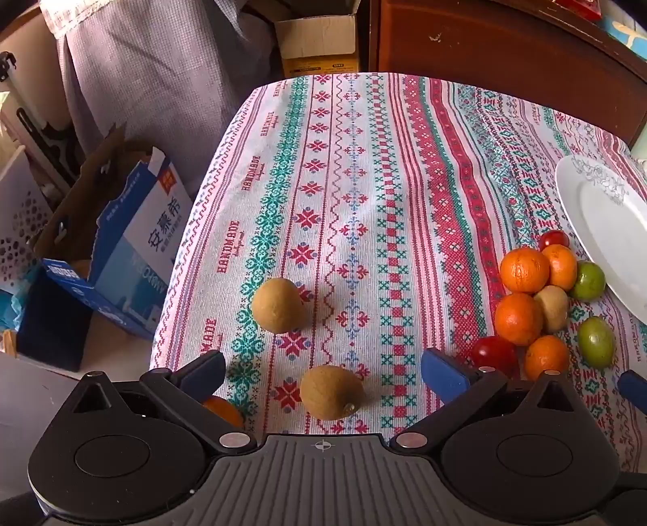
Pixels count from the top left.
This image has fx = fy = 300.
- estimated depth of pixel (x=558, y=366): 4.8 in.
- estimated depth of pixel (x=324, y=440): 2.4 in.
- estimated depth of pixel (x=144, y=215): 14.7 in.
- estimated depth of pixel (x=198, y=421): 2.6 in.
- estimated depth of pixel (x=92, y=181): 12.9 in.
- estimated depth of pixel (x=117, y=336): 20.1 in.
